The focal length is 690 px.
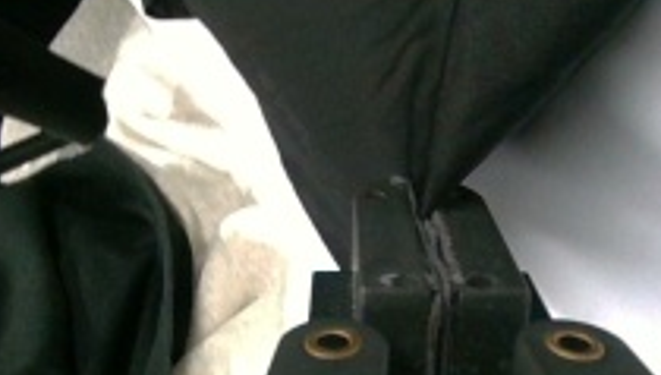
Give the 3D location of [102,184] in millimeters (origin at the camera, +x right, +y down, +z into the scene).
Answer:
(-136, -2, 411)

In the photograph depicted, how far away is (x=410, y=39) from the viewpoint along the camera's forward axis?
146mm

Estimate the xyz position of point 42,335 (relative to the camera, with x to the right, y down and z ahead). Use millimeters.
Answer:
(-123, 63, 293)

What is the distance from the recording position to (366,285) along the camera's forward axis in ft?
0.274

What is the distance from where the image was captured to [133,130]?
0.402 meters

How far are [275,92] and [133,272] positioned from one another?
0.615 feet

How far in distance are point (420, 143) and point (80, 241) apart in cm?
25.7

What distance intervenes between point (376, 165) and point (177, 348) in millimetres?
180

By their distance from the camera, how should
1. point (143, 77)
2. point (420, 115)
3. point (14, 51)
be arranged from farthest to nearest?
1. point (14, 51)
2. point (143, 77)
3. point (420, 115)

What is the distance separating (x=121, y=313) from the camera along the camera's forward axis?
12.17 inches

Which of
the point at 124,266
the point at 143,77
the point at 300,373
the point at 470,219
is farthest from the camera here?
the point at 143,77

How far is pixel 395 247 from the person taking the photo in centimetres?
9.3

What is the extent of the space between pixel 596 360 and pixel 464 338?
1.7 cm

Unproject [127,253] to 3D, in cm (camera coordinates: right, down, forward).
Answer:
(-9.9, 3.2, 33.6)

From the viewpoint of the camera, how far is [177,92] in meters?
0.385

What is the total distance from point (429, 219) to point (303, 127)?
56 millimetres

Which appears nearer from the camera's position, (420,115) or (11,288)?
(420,115)

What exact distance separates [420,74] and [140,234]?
24.7cm

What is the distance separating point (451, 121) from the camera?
0.127 metres

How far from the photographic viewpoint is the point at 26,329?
0.298 metres

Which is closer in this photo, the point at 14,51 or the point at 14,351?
the point at 14,351

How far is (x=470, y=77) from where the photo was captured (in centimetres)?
12.6

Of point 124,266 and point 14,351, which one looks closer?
point 14,351
